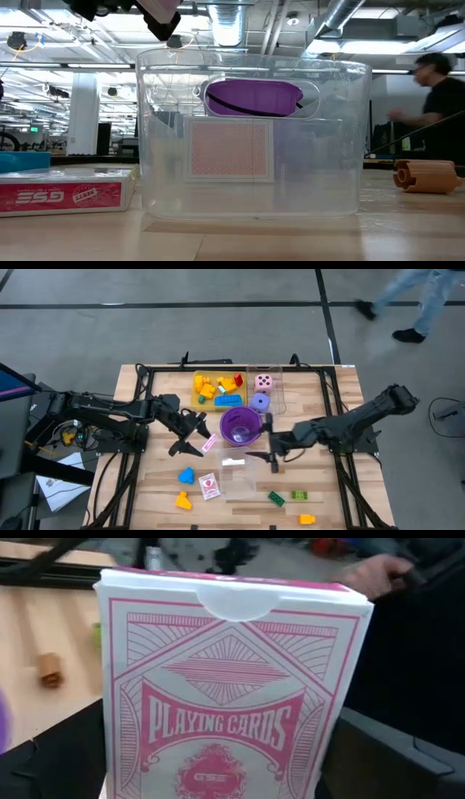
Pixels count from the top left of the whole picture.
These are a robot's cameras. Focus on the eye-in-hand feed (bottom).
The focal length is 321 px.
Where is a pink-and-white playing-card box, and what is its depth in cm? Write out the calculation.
Position in the image: (228, 706)
Endpoints: (103, 700), (343, 700)
Apparent size = 343 - 103 = 240 px
Physical size ~ 6.7 cm
Distance = focal length * physical size / apparent size = 321 * 6.7 / 240 = 9.0 cm
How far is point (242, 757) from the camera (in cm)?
9.6
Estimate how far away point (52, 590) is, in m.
0.60
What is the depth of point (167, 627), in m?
0.08
